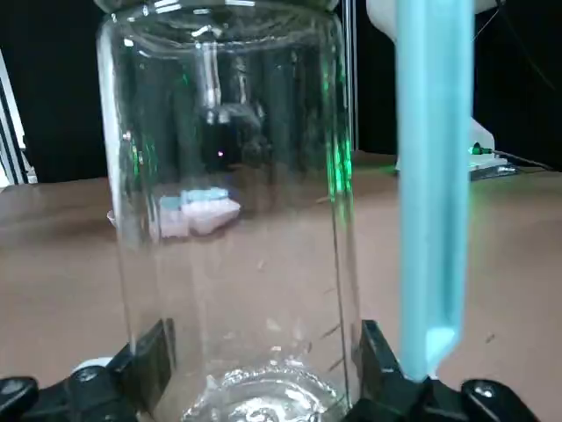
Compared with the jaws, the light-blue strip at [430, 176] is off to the right.
